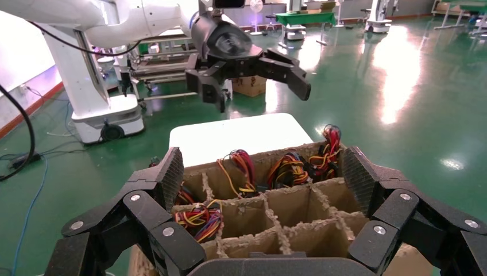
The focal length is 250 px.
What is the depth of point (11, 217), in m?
1.65
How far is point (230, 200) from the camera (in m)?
0.42
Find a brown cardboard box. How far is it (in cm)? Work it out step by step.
Location: (249, 85)
Edge pixels: (232, 86), (265, 86)
Apparent size = 265 - 232 = 33 px
Real size: about 39.9 cm
Depth = focal length * real size / apparent size = 250 * 39.9 / 33 = 302.3 cm
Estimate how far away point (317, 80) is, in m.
3.40
